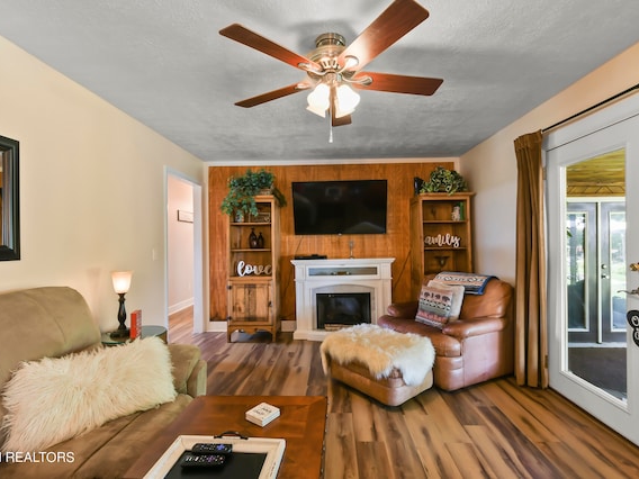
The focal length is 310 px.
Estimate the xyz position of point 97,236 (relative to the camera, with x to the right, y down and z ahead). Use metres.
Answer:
(-1.74, -0.02, 2.52)

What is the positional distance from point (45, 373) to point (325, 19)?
2.16 meters

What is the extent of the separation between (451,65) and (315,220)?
103 inches

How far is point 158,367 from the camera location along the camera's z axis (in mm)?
1736

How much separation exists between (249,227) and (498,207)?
10.3 ft

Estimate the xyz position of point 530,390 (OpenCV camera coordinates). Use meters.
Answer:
(1.78, 1.27, 2.51)

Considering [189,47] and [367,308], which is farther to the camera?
[367,308]

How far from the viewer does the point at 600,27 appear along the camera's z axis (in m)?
1.60

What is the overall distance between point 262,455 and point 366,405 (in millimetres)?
1460

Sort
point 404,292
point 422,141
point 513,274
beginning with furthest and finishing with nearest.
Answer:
point 404,292, point 422,141, point 513,274

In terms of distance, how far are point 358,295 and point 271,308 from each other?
1.14 m

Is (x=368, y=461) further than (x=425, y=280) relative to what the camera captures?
No

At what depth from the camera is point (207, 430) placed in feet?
4.40

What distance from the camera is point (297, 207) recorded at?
169 inches

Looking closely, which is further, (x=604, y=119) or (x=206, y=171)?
(x=206, y=171)

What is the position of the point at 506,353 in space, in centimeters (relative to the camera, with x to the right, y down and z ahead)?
(170, 103, 272)

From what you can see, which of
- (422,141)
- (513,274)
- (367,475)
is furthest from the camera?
(422,141)

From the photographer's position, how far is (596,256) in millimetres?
2133

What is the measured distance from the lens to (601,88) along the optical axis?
6.56ft

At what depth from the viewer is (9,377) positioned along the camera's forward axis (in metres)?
1.42

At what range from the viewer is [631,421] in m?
1.81

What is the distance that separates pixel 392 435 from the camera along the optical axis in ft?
6.61

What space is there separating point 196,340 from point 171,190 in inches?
112
